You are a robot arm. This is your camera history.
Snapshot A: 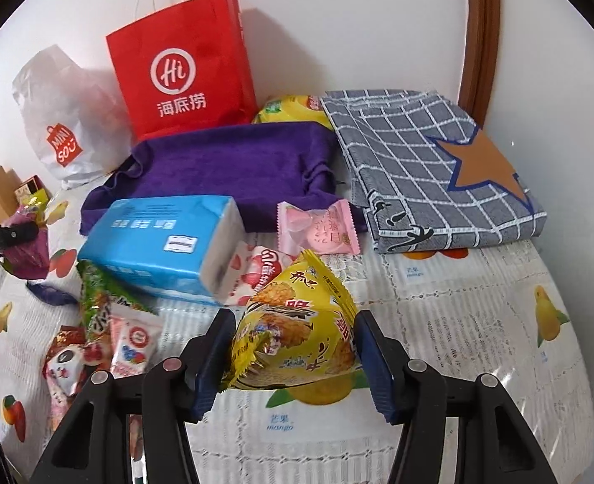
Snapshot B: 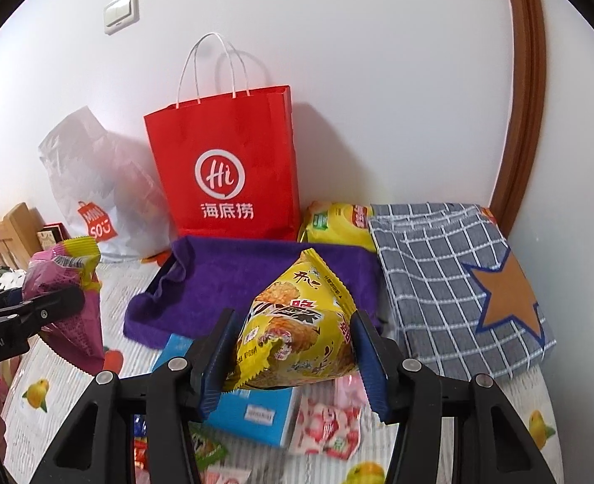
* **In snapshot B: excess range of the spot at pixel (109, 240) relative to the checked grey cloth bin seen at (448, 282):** 0.07 meters
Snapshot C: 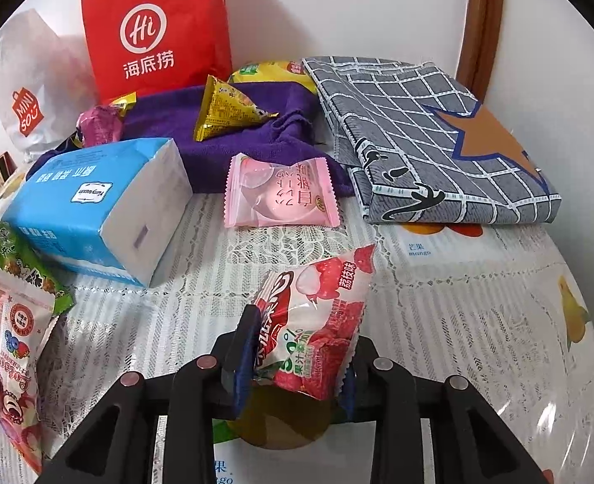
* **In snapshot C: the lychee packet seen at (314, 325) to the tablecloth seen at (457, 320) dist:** 0.10 meters
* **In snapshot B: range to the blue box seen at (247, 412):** 0.19 meters
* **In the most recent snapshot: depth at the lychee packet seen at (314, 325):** 0.08 meters
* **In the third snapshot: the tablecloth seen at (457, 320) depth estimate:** 0.12 meters
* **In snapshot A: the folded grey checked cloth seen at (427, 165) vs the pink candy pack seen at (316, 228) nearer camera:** the pink candy pack
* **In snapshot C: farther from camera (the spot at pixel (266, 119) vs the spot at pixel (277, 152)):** the spot at pixel (266, 119)
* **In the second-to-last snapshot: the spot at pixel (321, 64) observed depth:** 0.35 meters
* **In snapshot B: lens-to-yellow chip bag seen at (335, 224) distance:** 0.44 meters
